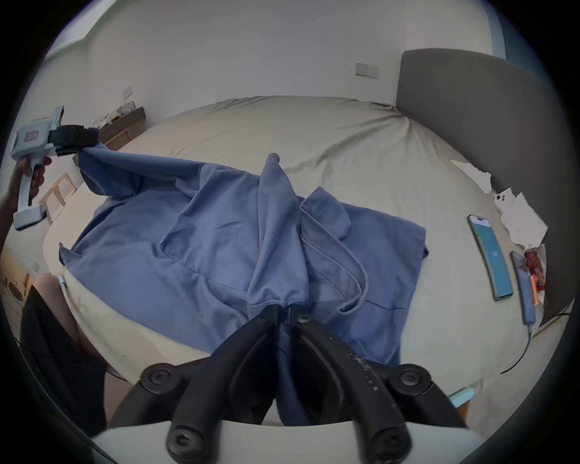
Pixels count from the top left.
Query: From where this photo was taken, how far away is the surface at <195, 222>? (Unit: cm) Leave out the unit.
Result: 19.2
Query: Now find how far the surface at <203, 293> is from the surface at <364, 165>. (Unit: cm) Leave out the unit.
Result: 32.8
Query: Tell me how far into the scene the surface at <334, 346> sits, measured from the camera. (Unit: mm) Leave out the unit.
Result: 62
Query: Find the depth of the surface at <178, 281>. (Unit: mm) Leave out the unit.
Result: 146
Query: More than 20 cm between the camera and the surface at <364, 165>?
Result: yep
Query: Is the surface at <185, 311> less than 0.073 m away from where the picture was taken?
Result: nope
